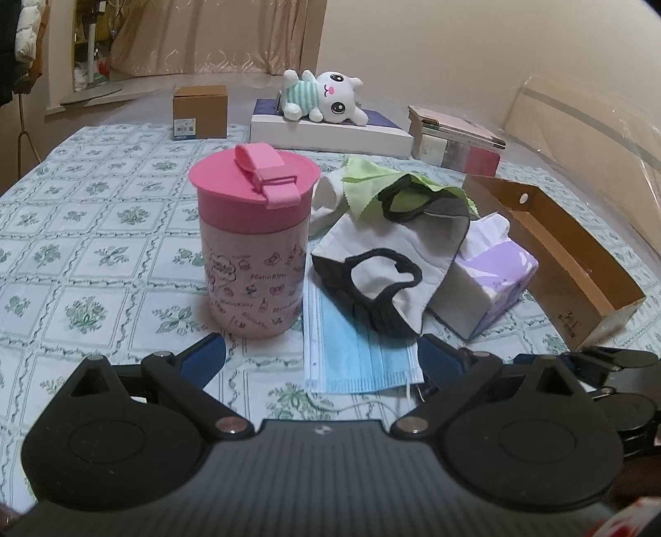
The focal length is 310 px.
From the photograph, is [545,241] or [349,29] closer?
[545,241]

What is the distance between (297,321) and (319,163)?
0.374 m

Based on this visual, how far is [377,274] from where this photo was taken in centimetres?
23.9

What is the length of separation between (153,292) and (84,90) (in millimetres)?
1752

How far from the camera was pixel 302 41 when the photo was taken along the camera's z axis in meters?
1.644

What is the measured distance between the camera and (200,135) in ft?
1.959

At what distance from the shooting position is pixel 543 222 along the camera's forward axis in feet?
1.679

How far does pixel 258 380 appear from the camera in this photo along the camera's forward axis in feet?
0.723

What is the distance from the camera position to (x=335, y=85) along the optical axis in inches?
22.23

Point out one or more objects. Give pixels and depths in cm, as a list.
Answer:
- tablecloth (82,264): 26.8 cm
- pink lidded cup (255,243): 19.5 cm
- blue surgical mask (355,355): 24.3 cm
- purple tissue box (492,285): 24.3 cm
- open cardboard box (578,264): 42.4 cm
- green cloth (371,181): 28.7 cm

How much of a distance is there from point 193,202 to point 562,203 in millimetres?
966

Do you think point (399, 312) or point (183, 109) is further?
point (183, 109)

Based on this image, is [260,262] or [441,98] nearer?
[260,262]

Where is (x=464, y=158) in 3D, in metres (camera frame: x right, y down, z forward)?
(0.345, -0.250, 0.668)

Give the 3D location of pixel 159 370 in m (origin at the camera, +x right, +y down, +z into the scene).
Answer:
(-0.050, 0.033, 0.081)

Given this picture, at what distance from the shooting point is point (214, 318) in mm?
257

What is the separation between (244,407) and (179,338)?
8.2 cm

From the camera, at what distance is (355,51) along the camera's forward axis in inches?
47.73
